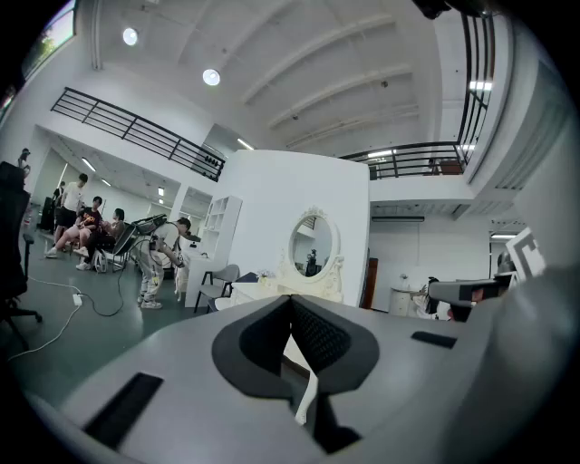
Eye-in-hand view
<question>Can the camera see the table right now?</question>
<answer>Yes.</answer>
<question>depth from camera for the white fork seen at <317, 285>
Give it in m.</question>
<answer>Not visible.</answer>
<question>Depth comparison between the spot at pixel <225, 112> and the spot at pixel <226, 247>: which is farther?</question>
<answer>The spot at pixel <225, 112>.</answer>
